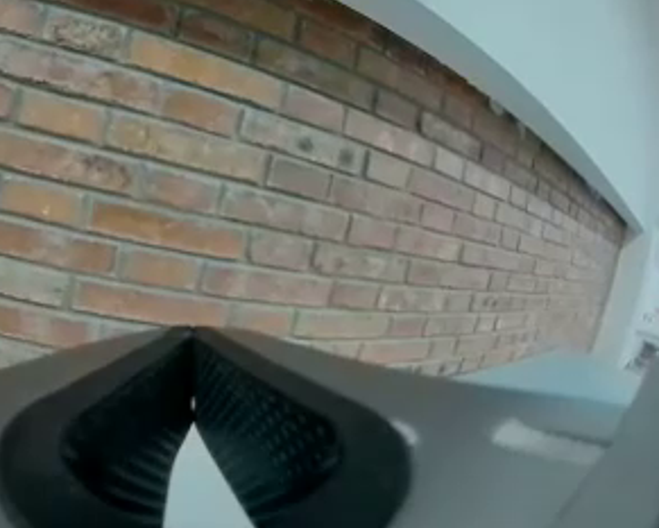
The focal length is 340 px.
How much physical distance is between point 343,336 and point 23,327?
526mm

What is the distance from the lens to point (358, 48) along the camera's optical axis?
51.8 centimetres

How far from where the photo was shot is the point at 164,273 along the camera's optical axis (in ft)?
1.419

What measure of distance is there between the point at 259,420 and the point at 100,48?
43.6 centimetres

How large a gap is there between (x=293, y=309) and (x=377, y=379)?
505 millimetres

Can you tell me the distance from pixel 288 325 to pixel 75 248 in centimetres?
35.6

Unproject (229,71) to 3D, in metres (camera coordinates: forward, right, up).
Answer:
(0.400, -0.122, 0.258)

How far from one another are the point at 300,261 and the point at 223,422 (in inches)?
18.27

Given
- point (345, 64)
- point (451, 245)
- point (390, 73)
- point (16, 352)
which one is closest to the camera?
point (16, 352)

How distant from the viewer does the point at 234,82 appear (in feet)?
1.343

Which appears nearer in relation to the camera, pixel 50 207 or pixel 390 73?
pixel 50 207

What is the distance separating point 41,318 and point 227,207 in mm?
298

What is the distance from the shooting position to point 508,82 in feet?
2.013

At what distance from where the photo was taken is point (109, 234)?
0.372m

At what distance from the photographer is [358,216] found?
610mm

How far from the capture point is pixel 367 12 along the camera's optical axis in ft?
1.461

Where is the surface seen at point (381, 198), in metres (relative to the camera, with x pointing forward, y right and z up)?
(0.632, 0.095, 0.114)

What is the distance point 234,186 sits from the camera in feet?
1.496

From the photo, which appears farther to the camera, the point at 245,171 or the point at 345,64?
the point at 345,64

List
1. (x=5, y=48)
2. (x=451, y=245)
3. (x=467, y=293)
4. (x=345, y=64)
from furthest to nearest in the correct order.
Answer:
1. (x=467, y=293)
2. (x=451, y=245)
3. (x=345, y=64)
4. (x=5, y=48)

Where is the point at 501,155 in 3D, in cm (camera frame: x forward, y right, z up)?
(86.1, 44.5, 24.6)

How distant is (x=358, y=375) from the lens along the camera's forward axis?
86mm

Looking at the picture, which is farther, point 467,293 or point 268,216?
point 467,293
